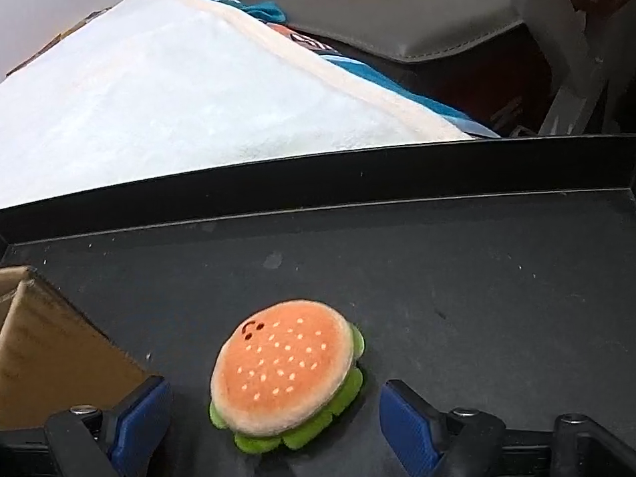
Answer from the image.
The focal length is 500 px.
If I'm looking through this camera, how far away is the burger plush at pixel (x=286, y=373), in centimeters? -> 17.7 cm
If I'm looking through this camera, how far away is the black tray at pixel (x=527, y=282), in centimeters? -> 19.8 cm
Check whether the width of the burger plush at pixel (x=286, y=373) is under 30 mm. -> nope
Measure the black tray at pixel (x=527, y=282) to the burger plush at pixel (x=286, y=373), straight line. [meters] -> 0.113 m
